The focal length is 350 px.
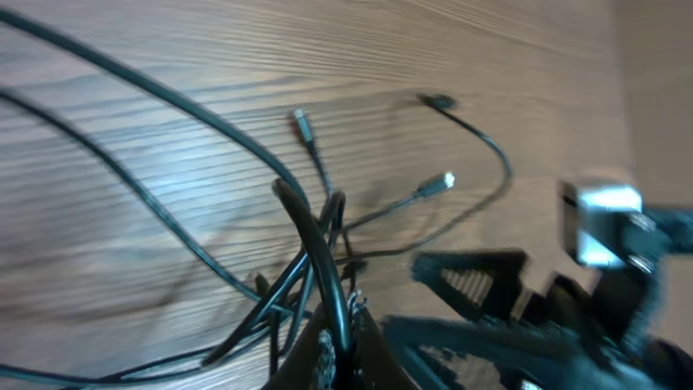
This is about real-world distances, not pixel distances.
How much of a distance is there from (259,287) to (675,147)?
0.832 metres

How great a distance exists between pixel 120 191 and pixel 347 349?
22.0 centimetres

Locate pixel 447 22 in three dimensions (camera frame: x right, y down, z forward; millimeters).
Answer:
(123, -213, 431)

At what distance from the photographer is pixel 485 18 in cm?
47.7

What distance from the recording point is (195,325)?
24.9cm

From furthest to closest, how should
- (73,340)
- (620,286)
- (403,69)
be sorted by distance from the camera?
(403,69) → (73,340) → (620,286)

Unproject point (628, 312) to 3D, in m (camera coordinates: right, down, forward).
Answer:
(0.133, 0.055, 0.165)

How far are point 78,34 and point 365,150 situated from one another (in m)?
0.234

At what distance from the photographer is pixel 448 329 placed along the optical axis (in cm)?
15.5

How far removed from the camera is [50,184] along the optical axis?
0.693 feet

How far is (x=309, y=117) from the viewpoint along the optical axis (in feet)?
1.029

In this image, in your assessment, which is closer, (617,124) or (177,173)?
(177,173)

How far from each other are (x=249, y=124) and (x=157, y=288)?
13.8 centimetres

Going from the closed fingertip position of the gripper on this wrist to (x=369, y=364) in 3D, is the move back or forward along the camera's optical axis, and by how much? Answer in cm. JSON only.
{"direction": "back", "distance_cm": 3.4}

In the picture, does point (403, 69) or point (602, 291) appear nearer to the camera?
point (602, 291)

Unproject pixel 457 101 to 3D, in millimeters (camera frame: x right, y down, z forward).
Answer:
(134, -115, 430)

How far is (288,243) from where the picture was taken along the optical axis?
11.56 inches

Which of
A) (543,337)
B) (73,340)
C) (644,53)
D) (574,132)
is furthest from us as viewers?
(644,53)

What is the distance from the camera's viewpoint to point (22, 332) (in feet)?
0.655

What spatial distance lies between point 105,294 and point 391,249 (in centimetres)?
23.8

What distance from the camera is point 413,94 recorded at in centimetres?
38.7

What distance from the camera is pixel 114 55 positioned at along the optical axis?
9.23 inches

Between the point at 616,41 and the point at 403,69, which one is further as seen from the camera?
the point at 616,41

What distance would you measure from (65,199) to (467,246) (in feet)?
1.250

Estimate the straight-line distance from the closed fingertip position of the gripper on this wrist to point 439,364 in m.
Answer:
0.089

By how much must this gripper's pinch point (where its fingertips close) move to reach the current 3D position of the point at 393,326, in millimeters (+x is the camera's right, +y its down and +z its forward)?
(22, 28, 70)

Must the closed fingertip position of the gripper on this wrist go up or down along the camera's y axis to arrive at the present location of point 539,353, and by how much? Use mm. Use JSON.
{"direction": "down", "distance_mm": 27}
